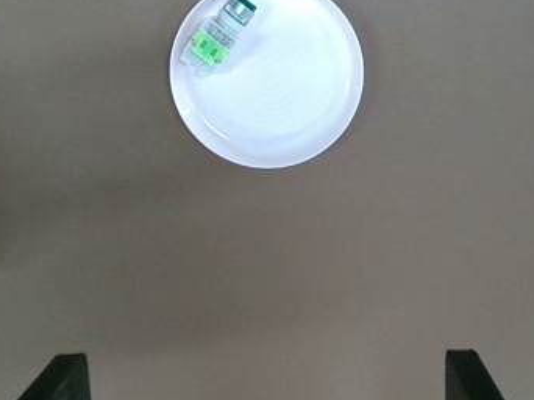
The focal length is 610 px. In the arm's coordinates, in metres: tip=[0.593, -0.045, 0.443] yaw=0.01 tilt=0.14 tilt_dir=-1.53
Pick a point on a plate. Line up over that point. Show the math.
Plate: at (278, 102)
Spot straight below the gripper: (289, 90)
Gap right in the picture: about -0.011 m
Gap up in the picture: about -0.012 m
Picture right, in the arm's axes = (cos(yaw), sin(yaw)) = (cos(0.01), sin(0.01)) = (1.000, 0.010)
Picture up, in the arm's axes = (-sin(yaw), cos(yaw)) = (-0.010, 1.000)
Move = gap right * picture right + gap up * picture up = -0.011 * (1.000, 0.010) + (-0.012) * (-0.010, 1.000) = (-0.011, -0.012) m
Goal = tip + move = (0.593, -0.045) + (-0.011, -0.012) = (0.582, -0.057) m
Length of the move = sqrt((-0.011)^2 + (-0.012)^2) = 0.016 m
Lined up before moving (within 0.02 m)? 0.016 < 0.02, so yes
